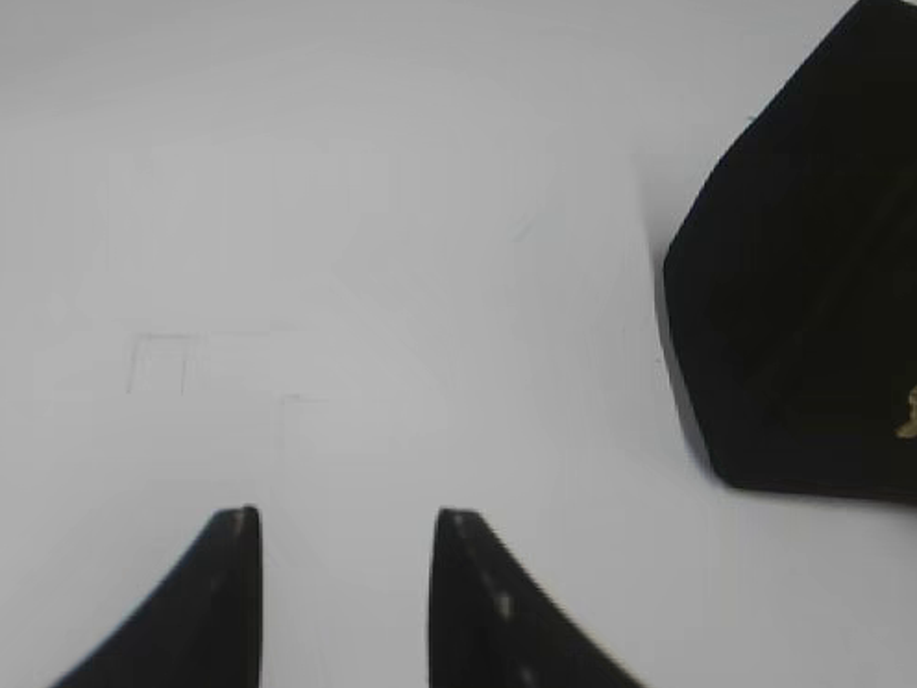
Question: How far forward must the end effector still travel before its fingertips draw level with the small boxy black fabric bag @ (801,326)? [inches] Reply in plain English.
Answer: The small boxy black fabric bag @ (801,326) lies ahead of the gripper tips, along the gripper axis, by 9in.

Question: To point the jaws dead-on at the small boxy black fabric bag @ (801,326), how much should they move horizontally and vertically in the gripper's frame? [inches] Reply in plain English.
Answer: To line the gripper up with the small boxy black fabric bag @ (801,326) in its own frame, it should move 7in to the right and 2in down.

